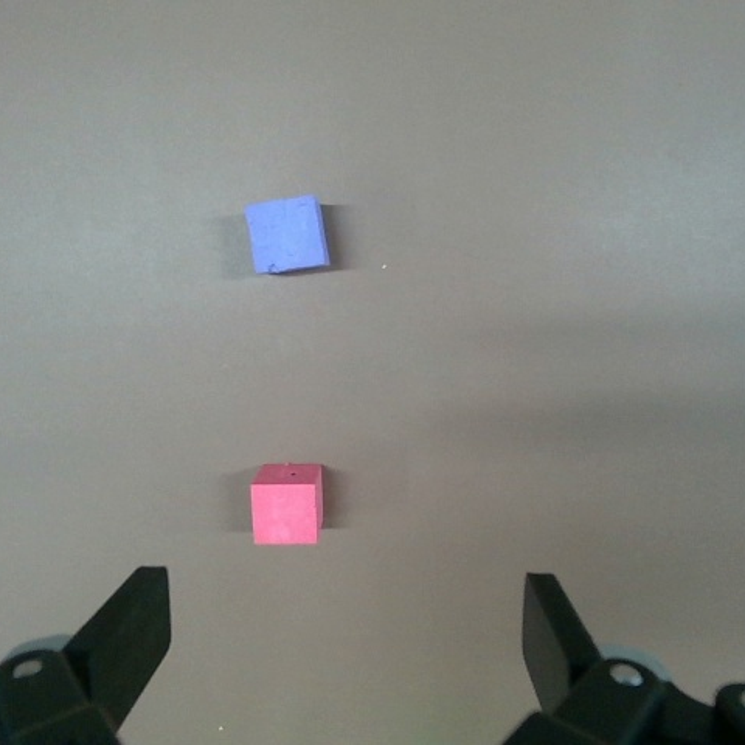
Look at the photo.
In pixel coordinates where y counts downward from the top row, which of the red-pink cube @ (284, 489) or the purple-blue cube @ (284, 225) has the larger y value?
the red-pink cube

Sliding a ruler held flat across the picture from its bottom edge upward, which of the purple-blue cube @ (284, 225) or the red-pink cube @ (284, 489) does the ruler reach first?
the red-pink cube

